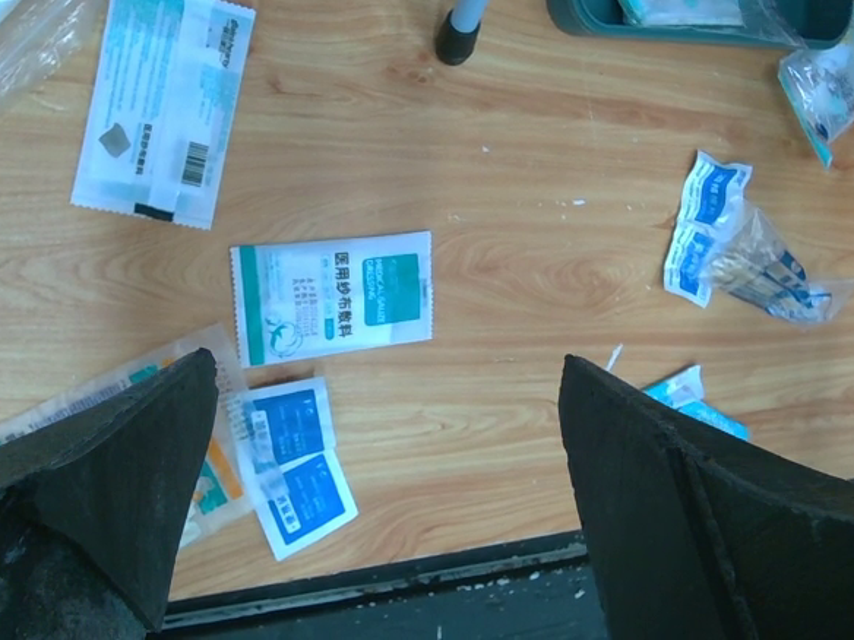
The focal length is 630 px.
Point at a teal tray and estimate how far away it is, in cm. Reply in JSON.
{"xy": [815, 5], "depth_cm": 39.5}
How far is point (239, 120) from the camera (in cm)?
29.2
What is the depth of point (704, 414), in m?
0.433
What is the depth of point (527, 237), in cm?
36.1
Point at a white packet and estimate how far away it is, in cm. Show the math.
Pixel: (334, 297)
Edge pixels: (236, 307), (431, 291)
Span in pixels = √((431 − 236)² + (307 − 291)²) = 196 px
Physical span ≈ 10.3 cm
Depth = focal length × physical span ÷ span in pixels = 630 × 10.3 ÷ 196 = 33.1 cm
